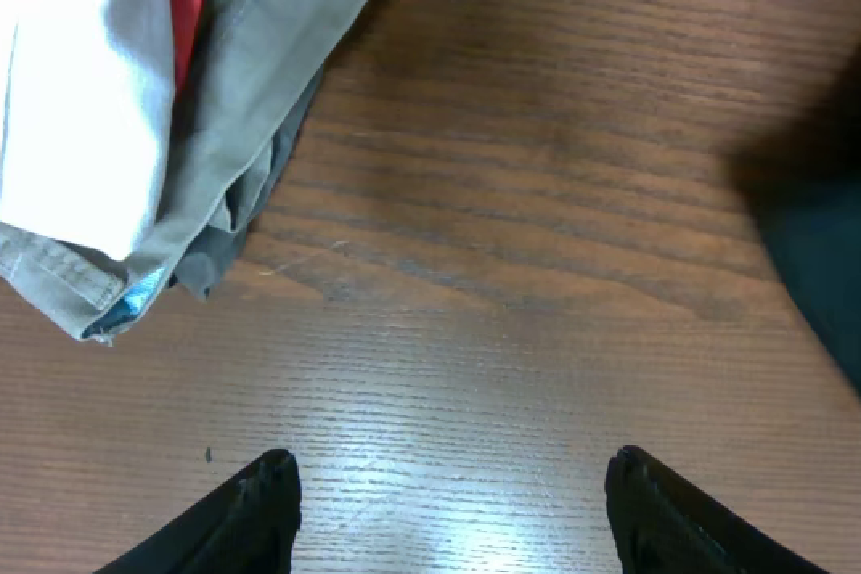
> In the wrist camera's image, what's the vertical gap between the olive-grey garment at <267, 39> and the gripper's pointing direction?
(1) up: 7.1 cm
(2) down: 7.1 cm
(1) up: 7.1 cm
> tool tip to the black fabric at <860, 225>, distance please
(1) 40.6 cm
(2) 23.2 cm
(2) 23.2 cm
> Before grasping the olive-grey garment at <267, 39>, should you move the gripper right?
(1) No
(2) Yes
(1) No
> Along the approach axis only, how far from the fingertips to the olive-grey garment at <267, 39>?
(1) 10.5 cm
(2) 23.3 cm
(3) 15.6 cm
(1) 10.5 cm
